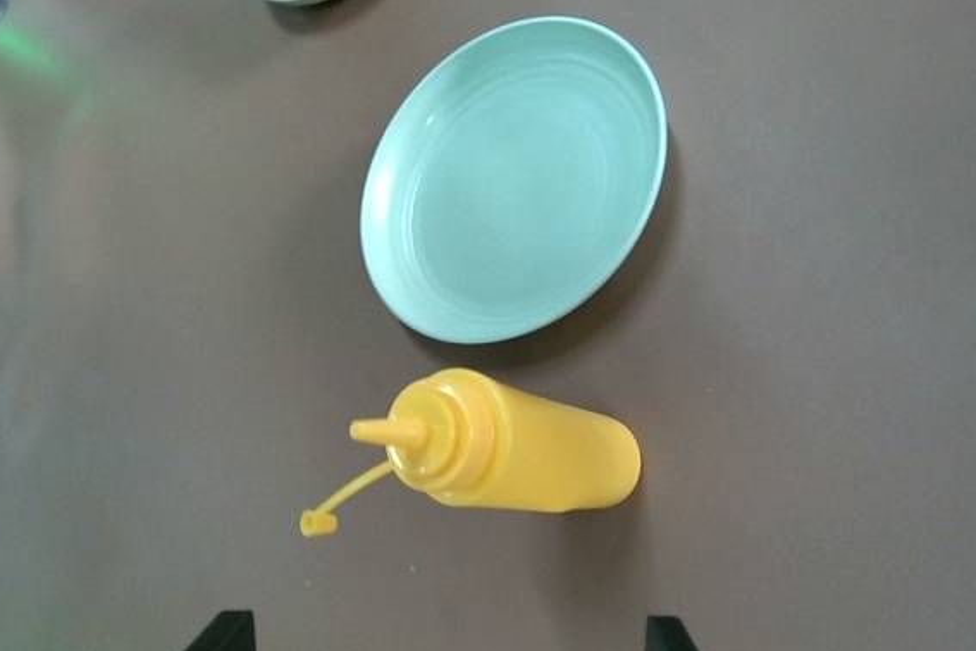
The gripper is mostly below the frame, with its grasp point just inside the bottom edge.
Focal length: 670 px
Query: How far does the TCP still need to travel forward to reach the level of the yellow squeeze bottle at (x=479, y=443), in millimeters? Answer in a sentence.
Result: The yellow squeeze bottle at (x=479, y=443) lies ahead of the gripper tips, along the gripper axis, by 45 millimeters.
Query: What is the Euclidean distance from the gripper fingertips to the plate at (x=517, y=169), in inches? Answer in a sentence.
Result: From the fingertips, the distance to the plate at (x=517, y=169) comes to 12 inches.
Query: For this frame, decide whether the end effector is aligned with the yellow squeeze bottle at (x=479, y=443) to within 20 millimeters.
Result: nope
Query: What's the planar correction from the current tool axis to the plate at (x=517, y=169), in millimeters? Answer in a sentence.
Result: In the end effector's frame, pointing the fingers straight at the plate at (x=517, y=169) calls for a shift of 24 millimeters to the right and 162 millimeters up.
